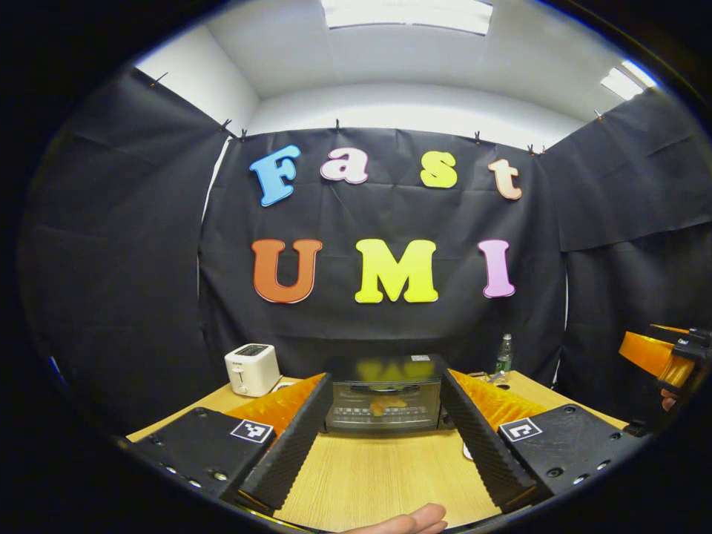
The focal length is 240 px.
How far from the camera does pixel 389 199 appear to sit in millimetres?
980

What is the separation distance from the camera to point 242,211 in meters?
0.967

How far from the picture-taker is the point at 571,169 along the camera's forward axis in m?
0.775

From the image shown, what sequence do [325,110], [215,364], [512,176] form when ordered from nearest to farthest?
[215,364] < [512,176] < [325,110]

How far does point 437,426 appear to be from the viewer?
400 millimetres

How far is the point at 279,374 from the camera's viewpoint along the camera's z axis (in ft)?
2.465

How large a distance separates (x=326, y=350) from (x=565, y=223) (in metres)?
1.330

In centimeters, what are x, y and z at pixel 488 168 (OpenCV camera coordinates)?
(65.3, -58.2, 97.5)

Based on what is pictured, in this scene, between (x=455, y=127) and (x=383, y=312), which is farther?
(x=455, y=127)

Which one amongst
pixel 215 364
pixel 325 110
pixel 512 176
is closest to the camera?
pixel 215 364

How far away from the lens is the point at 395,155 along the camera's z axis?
1014mm

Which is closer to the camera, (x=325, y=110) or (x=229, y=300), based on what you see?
(x=229, y=300)

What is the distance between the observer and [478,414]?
73 mm

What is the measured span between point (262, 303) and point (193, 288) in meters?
0.318

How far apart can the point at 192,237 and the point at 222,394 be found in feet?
2.277

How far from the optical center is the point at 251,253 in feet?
3.094

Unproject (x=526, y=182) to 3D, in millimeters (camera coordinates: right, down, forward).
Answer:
(883, -526, 947)

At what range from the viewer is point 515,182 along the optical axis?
3.143 ft

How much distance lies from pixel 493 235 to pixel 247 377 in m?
1.136

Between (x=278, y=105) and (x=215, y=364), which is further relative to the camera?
(x=278, y=105)

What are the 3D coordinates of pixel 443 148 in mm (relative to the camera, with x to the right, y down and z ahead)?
(425, -696, 1014)

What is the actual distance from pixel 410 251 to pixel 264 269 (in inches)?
23.97

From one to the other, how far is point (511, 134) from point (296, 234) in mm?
1437
